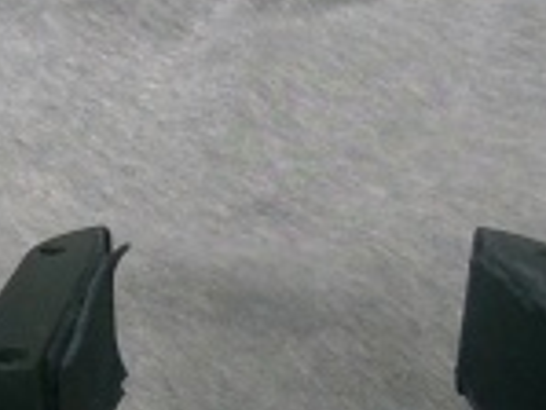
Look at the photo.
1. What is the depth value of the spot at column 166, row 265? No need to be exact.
16 centimetres
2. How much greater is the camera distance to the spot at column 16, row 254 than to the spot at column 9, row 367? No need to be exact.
9 centimetres
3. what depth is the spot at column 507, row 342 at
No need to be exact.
9 centimetres
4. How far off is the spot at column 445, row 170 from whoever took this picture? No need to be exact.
18 centimetres
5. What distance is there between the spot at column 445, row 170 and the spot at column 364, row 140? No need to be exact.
2 centimetres
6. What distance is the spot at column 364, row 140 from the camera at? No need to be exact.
19 centimetres
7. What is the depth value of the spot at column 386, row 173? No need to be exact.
18 centimetres
